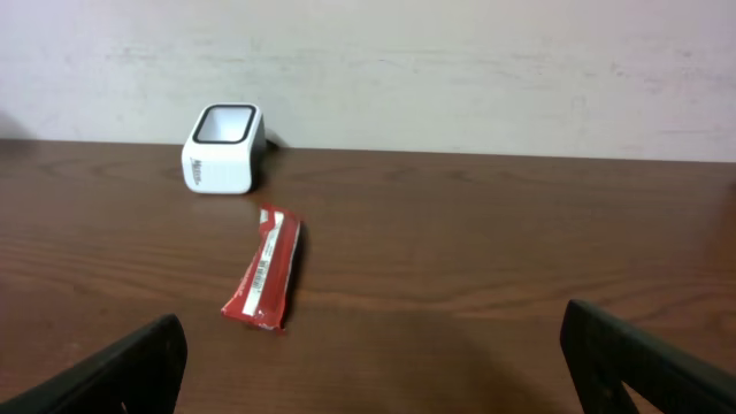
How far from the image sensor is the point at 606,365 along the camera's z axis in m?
0.078

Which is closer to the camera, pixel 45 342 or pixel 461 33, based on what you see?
pixel 45 342

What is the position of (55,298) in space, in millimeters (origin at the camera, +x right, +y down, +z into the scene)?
(-274, 83, 328)

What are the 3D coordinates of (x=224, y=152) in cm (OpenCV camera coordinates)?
(-17.2, -6.5, 45.8)

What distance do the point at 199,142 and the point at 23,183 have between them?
0.267m

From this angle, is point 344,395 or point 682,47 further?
point 682,47

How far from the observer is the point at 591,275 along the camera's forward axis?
0.362 metres

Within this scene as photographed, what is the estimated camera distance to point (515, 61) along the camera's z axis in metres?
0.529

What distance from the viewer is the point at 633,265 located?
1.229 feet

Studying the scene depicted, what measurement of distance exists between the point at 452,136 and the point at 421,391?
0.424m

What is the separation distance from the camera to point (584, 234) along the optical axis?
16.58 inches

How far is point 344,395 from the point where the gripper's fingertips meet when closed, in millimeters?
187

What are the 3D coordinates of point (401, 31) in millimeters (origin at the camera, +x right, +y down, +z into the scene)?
(52, -242, 517)

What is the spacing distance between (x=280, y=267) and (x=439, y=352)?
0.491ft

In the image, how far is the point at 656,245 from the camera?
15.89 inches

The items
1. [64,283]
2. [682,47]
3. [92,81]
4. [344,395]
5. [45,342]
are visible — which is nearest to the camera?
[344,395]

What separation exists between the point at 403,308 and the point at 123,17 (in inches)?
22.05

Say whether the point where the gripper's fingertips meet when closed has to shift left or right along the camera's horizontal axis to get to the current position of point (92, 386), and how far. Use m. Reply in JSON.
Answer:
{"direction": "left", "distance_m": 0.047}

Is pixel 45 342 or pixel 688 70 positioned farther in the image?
pixel 688 70

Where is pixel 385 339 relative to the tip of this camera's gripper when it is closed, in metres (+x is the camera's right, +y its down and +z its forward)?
(0.017, 0.072, 0.200)

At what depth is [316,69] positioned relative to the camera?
55.1 cm

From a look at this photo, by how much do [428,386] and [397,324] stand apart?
2.28 inches

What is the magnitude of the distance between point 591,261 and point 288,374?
0.315m

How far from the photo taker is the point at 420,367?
27.4 centimetres

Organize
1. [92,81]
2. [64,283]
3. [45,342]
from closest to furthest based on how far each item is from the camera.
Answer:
[45,342], [64,283], [92,81]

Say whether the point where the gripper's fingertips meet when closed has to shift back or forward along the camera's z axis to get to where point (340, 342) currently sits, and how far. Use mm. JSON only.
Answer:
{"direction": "forward", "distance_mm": 198}

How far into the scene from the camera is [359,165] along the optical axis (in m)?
0.569
